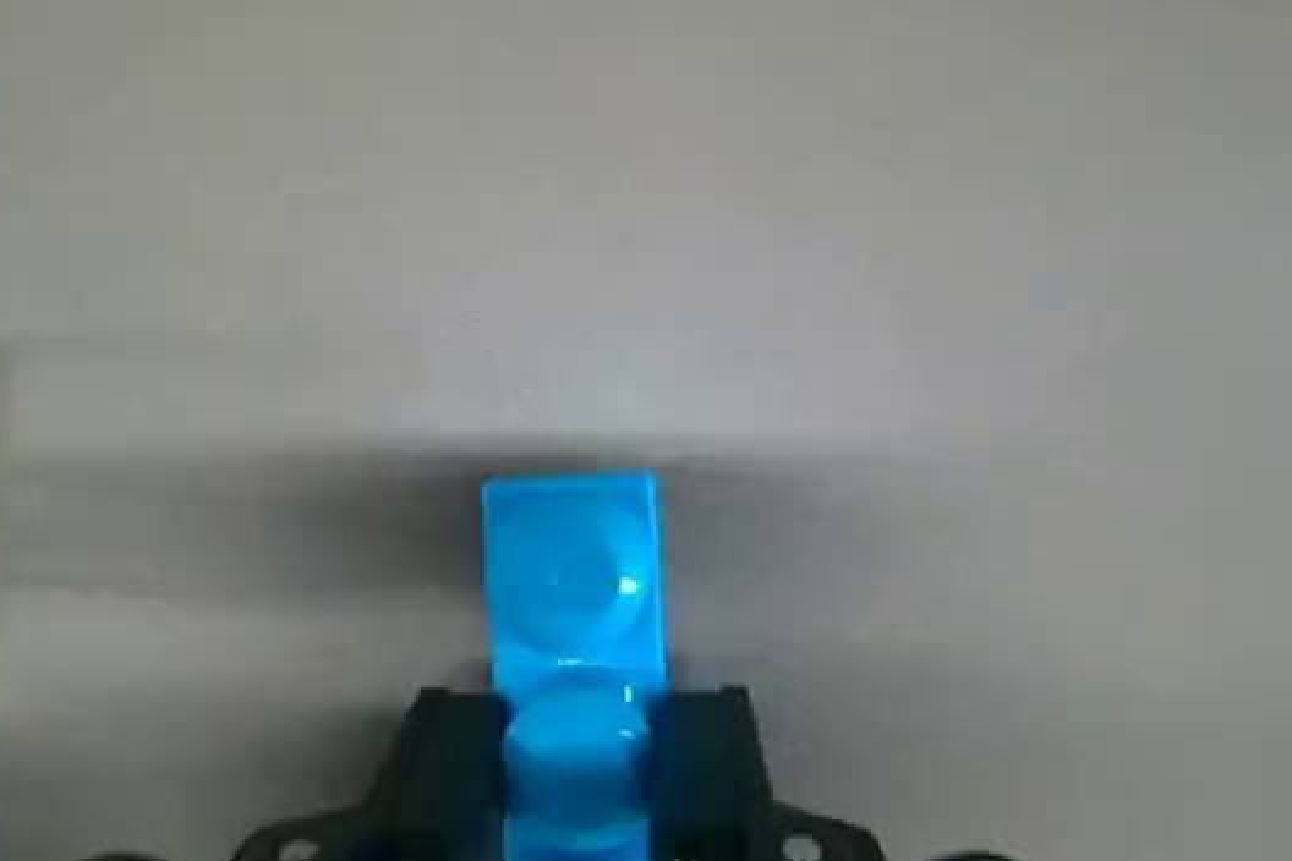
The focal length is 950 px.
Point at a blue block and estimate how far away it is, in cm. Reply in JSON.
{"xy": [571, 602], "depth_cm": 14.1}
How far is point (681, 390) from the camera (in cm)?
21.0
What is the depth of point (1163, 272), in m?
0.215
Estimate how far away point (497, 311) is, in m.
0.209
